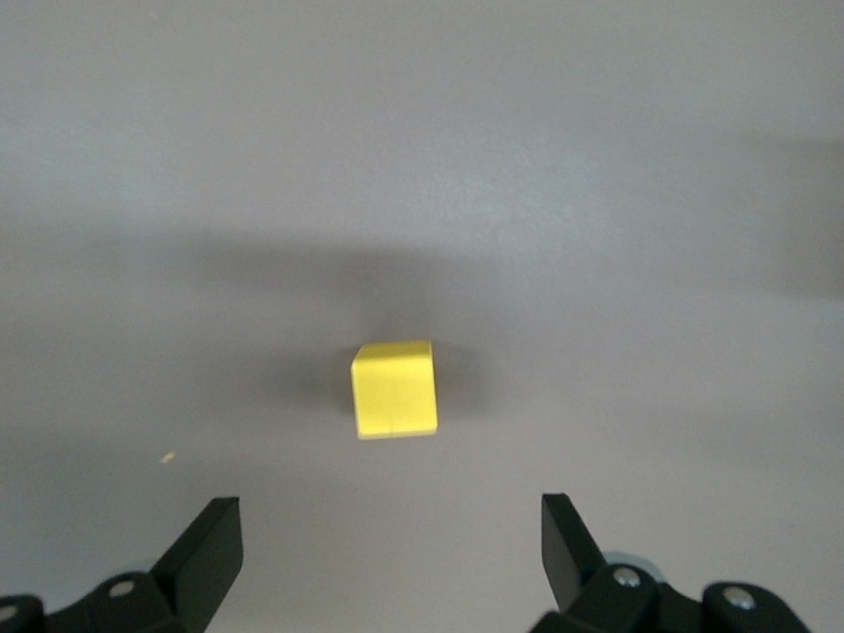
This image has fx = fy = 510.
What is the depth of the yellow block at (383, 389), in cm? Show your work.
Physical size ≈ 4.8 cm
Edge pixels: (354, 392), (434, 386)
Size in the image = sqrt((434 - 354)^2 + (392 - 386)^2) = 80 px
Distance from the camera = focal length * physical size / size in the image = 510 * 4.8 / 80 = 30.6 cm
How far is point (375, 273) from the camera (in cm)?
34.7
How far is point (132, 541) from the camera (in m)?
0.382
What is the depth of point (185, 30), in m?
0.323
